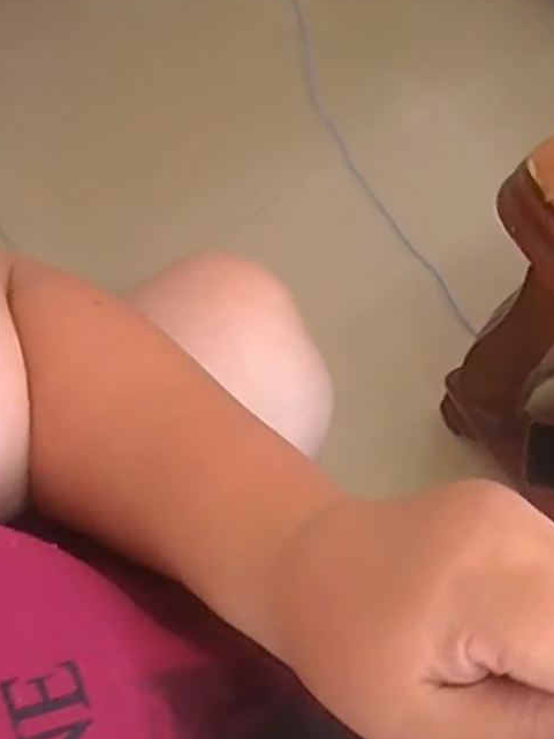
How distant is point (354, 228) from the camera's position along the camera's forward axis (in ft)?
3.494

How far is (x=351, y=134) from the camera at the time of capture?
1127 millimetres

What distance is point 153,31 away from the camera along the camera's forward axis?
1289mm

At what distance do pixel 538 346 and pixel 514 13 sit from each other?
2.680 feet

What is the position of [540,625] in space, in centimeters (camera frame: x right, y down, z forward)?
(6.6, 6.4, 18.0)

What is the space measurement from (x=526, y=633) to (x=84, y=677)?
11.3 cm

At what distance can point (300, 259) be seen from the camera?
1.076 metres

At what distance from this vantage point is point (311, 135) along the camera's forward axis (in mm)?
1093

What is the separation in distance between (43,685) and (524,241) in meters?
0.442

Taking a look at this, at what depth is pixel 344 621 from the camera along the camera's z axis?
0.678ft

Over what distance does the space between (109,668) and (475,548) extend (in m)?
0.102

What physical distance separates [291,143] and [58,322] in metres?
0.861

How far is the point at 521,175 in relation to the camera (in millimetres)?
513

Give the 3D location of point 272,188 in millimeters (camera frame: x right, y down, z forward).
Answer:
(-2, -257, 1095)

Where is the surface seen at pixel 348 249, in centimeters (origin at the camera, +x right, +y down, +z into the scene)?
(10.4, -16.8, 106.5)

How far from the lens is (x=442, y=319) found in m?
1.025

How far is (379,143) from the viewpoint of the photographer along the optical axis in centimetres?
113.3

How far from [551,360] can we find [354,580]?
66.0 centimetres
